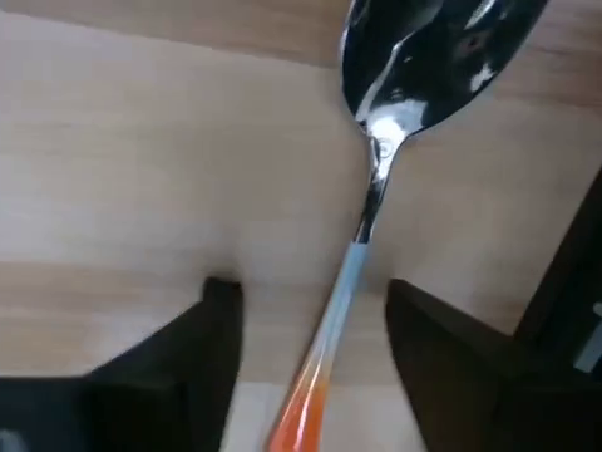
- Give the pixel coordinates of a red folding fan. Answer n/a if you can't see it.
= n/a
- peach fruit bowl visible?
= no
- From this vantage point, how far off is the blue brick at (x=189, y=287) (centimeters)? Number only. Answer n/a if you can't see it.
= n/a
